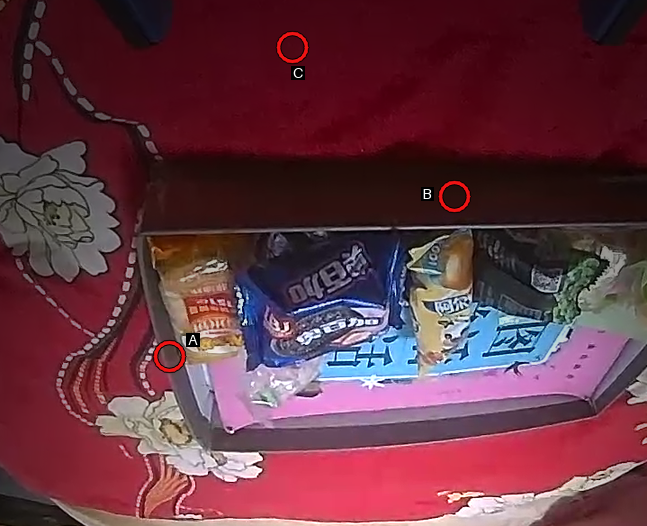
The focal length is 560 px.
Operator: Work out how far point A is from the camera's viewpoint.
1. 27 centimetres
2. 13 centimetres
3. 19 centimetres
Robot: 1
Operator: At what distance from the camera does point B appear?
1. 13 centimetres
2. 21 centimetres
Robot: 2
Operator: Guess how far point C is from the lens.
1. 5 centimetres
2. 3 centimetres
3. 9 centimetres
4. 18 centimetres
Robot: 4
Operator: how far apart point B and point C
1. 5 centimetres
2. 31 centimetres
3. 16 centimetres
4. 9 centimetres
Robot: 4
